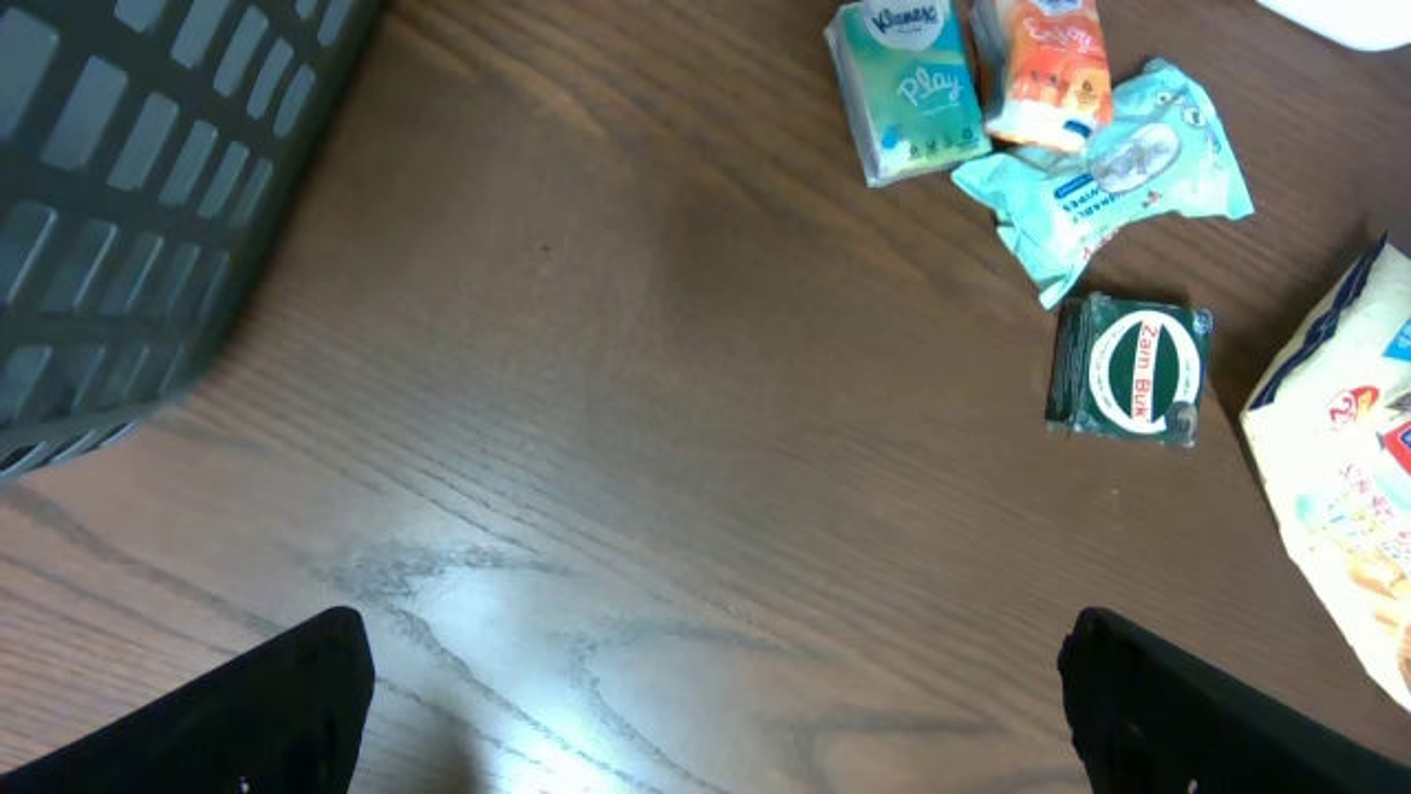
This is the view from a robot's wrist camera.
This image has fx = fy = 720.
**Question:** From where this photo was taken, how far away is the snack bag at (1158, 166)? A rough figure will do. Tell me briefly.
**Answer:** Around 31 cm.

**Question:** How wide is the dark green packet from the gripper's point of view? A rough figure will do. Tell me briefly.
**Answer:** roughly 6 cm

**Question:** How far is the dark green packet from me, looking through this camera? A rough figure will do. Tell me briefly.
**Answer:** Roughly 32 cm from the viewpoint.

**Question:** Measure the straight-line distance from the snack bag at (1158, 166) to the dark green packet at (1134, 342). A rough figure will do. Tell me briefly.
**Answer:** About 8 cm.

